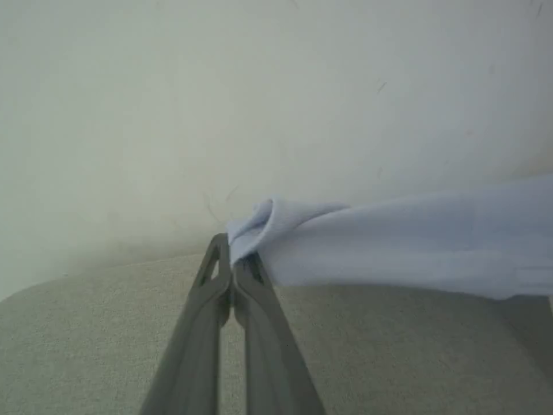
From the camera, how far is the pale wall seen at (162,116)?
Answer: About 32.8 cm.
Could you estimate how far the surface at (442,165) is from the camera?
Answer: About 44.7 cm.
which of the surface at (513,100) and the surface at (186,115) does the camera see from farther away
Answer: The surface at (513,100).
